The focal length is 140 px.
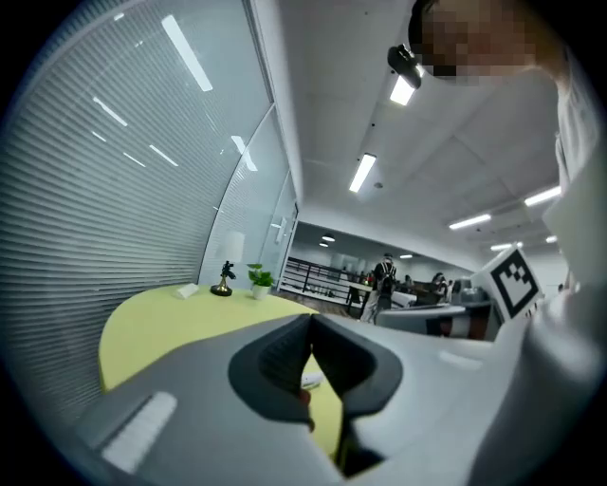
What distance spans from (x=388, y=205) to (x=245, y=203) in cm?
425.8

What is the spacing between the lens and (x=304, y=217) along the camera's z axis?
159.94 inches

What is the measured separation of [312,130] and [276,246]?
2407mm

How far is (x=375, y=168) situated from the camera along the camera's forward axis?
307.1 centimetres

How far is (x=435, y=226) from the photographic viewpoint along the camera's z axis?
12.675 feet

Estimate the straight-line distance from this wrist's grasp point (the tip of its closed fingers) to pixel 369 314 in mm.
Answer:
3105

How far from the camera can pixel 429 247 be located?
383.4 centimetres

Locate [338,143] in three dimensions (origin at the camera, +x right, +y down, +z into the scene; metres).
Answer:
(0.665, -2.072, 2.589)

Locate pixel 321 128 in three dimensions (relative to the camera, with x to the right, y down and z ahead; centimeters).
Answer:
(28.8, -221.2, 231.5)

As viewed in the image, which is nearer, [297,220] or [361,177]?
[361,177]

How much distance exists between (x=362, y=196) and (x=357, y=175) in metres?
1.76

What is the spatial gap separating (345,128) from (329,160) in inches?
39.85

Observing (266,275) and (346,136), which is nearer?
(266,275)

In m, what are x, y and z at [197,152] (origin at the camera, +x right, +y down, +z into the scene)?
(-0.556, -0.468, 0.557)

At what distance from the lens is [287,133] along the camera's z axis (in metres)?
1.54

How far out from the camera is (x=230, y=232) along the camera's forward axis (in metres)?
0.78

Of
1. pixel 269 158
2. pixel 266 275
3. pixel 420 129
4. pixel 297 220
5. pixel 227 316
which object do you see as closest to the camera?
pixel 227 316

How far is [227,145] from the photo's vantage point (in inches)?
29.06

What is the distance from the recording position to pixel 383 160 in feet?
9.03

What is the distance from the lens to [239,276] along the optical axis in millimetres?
1394

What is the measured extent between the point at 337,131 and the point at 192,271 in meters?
3.08

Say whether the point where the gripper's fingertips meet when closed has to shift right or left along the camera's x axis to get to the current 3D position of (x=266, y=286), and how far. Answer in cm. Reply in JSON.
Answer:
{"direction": "left", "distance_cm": 25.6}

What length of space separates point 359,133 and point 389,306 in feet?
11.04

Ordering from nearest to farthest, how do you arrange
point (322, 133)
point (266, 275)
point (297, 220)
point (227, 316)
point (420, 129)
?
point (227, 316)
point (266, 275)
point (420, 129)
point (322, 133)
point (297, 220)

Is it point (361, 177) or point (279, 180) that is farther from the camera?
point (361, 177)

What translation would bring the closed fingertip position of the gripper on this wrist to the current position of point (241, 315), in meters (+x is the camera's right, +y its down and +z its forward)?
(-0.304, 0.278, 0.472)

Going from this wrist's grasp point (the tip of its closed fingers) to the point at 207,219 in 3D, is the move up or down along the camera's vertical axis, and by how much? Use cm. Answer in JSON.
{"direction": "up", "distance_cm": 20.3}
